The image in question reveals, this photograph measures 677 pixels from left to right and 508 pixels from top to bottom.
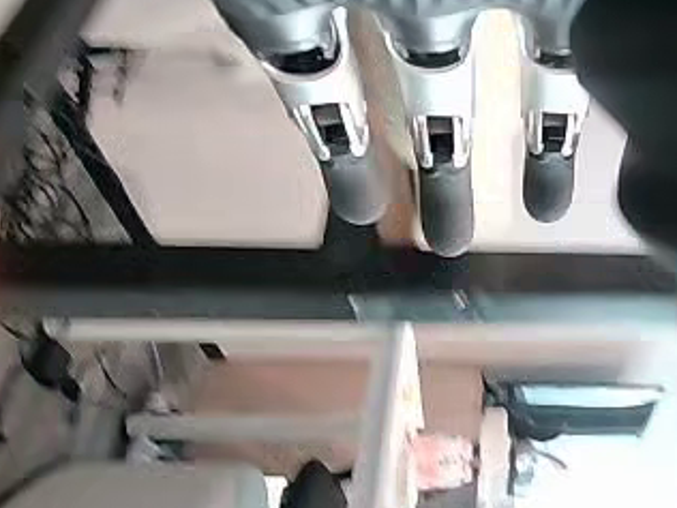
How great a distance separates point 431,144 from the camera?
0.145 metres

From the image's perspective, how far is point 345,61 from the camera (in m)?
0.127

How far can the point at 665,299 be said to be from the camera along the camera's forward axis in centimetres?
20.6

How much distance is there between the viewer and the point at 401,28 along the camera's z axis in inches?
4.21

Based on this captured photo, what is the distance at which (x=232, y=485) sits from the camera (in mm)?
1121

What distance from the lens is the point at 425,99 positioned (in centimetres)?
13.2

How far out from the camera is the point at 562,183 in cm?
15.5

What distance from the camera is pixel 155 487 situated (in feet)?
3.745
